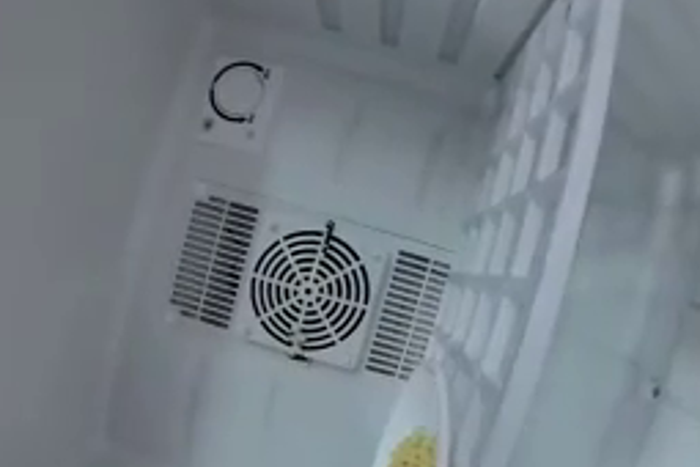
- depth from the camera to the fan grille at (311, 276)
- The estimated depth of the fan grille at (311, 276) from the camera is 277 mm.
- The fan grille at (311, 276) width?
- Side to side, the width of the fan grille at (311, 276) is about 84 mm.
